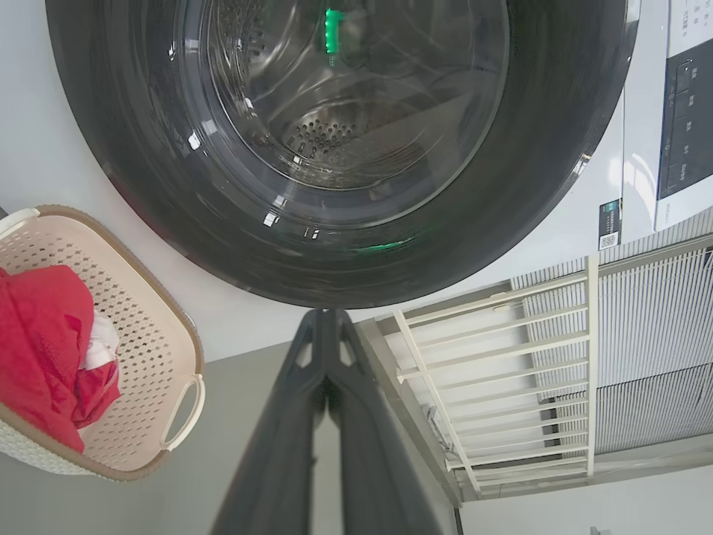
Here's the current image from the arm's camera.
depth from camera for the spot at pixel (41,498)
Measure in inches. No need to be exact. about 14 inches
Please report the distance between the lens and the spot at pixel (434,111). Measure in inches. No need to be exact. about 15 inches
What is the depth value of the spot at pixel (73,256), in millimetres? about 402 millimetres
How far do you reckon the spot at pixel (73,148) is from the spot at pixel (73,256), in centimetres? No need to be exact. about 13 centimetres
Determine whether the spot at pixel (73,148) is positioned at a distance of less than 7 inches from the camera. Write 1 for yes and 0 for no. 0
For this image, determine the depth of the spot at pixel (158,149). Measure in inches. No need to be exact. about 14 inches
